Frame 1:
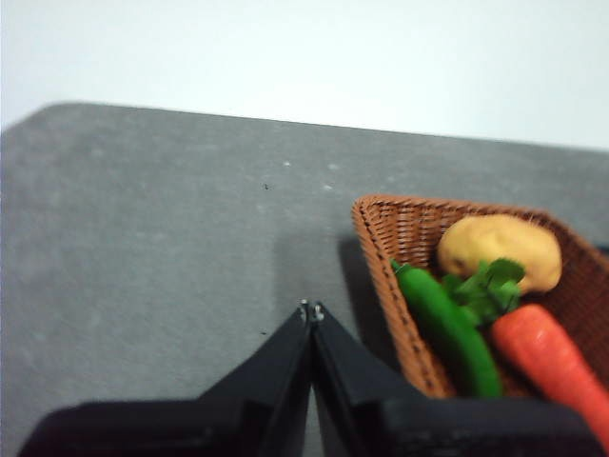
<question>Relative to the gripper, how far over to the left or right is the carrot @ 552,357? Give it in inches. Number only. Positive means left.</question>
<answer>-5.8</answer>
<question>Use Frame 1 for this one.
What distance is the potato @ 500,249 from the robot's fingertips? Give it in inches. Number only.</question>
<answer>9.6</answer>
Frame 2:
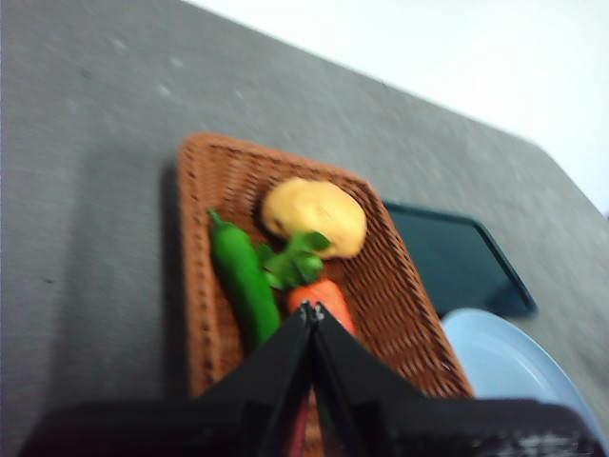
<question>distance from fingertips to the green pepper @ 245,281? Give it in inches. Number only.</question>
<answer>6.7</answer>
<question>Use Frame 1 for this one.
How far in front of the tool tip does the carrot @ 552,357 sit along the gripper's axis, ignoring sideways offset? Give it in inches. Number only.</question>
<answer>4.2</answer>
